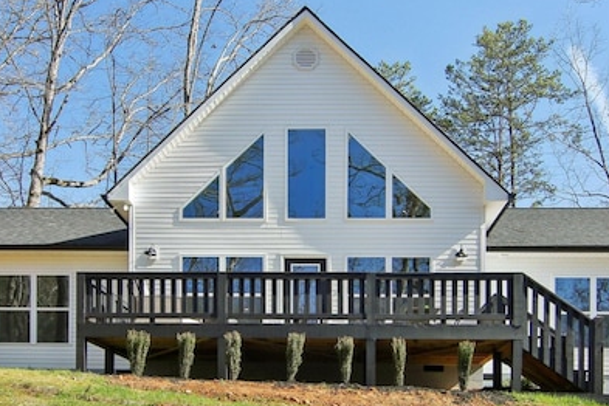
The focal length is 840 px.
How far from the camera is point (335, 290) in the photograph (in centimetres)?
1548

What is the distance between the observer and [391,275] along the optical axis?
13359 mm

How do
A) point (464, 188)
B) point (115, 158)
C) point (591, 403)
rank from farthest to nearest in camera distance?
point (115, 158) > point (464, 188) > point (591, 403)

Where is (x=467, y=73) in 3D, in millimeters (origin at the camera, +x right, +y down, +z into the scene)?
(6571, -5224, 33815)

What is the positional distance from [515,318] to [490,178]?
3.45 m

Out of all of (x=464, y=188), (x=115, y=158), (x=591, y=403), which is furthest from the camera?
(x=115, y=158)

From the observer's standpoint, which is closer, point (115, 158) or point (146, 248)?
point (146, 248)

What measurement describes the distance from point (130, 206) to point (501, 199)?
23.1ft

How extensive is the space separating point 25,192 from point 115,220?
13803mm

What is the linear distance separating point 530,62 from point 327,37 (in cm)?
1874

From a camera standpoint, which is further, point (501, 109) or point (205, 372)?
point (501, 109)

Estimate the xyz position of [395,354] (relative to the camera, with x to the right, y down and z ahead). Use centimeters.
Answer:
(143, 236, 1304)

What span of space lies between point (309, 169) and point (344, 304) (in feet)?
9.78

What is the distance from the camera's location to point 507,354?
46.6 feet

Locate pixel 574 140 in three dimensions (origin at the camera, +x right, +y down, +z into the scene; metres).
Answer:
(10.39, -2.42, 32.19)

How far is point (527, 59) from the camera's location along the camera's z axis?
108ft

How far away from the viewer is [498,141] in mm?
32613

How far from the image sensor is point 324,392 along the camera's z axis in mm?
11580

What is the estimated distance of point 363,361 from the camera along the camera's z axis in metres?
15.6

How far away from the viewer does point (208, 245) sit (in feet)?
53.4

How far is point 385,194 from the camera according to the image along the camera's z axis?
640 inches

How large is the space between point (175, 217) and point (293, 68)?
12.2 ft

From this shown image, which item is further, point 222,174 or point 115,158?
point 115,158
